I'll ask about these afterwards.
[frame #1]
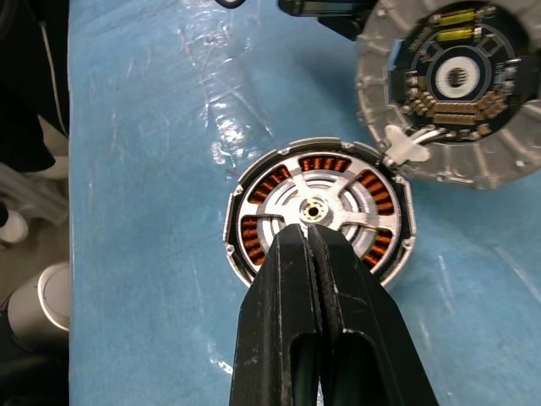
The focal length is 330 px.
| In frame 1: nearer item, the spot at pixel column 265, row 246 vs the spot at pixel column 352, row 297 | the spot at pixel column 352, row 297 |
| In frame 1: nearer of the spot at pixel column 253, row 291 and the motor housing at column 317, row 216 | the spot at pixel column 253, row 291 |
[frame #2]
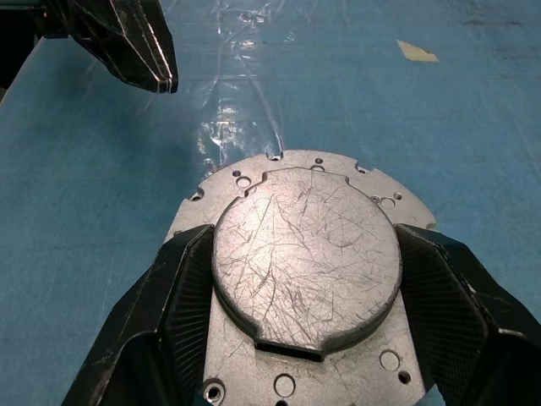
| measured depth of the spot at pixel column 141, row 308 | 64 mm |
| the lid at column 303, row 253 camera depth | 89 mm |
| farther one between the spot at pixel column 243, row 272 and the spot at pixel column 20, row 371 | the spot at pixel column 20, row 371 |
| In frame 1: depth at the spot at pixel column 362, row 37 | 150 mm |
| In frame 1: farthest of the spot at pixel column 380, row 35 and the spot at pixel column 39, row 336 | the spot at pixel column 39, row 336 |
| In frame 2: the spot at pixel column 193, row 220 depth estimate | 102 mm |
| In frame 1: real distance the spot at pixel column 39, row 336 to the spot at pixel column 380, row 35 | 335 mm |
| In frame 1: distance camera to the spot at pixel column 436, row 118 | 153 mm |
